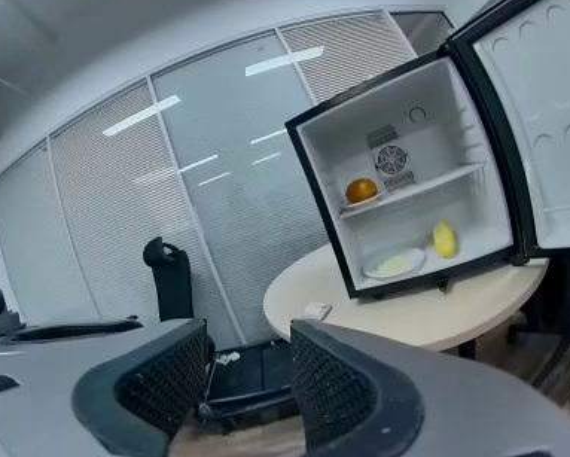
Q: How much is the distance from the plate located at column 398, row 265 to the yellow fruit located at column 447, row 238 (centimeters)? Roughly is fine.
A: About 13 centimeters
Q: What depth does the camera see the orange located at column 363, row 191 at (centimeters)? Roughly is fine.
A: About 54 centimeters
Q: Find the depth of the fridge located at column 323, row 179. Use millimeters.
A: About 528 millimeters
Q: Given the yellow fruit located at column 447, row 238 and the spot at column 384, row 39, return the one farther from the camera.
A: The spot at column 384, row 39
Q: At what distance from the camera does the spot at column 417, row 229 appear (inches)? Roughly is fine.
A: About 25 inches
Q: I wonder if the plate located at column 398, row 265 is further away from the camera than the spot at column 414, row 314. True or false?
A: True
